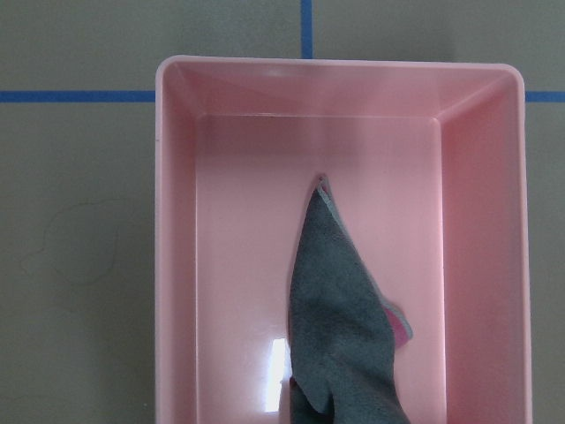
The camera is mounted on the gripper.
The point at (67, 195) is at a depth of three hundred fifty-three millimetres.
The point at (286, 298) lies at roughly three hundred sixty-four millimetres from the camera.
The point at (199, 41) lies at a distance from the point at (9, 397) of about three hundred forty-nine millimetres.
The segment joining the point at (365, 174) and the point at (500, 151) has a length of one hundred twelve millimetres.
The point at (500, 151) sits two hundred ninety-six millimetres from the camera.
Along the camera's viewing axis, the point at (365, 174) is three hundred sixty-nine millimetres out.
